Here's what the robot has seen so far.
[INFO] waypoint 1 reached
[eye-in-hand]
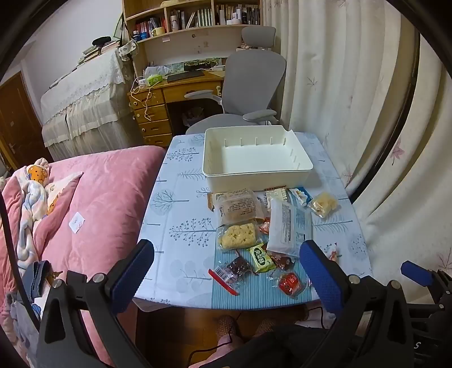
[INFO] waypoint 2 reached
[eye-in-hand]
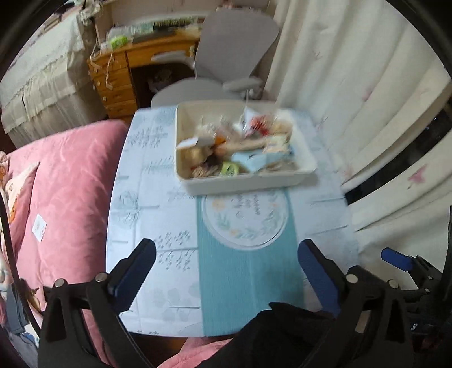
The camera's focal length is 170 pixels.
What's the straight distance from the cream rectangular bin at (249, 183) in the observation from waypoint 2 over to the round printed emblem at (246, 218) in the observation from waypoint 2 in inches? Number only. 3.2
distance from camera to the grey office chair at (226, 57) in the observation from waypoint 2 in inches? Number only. 28.7
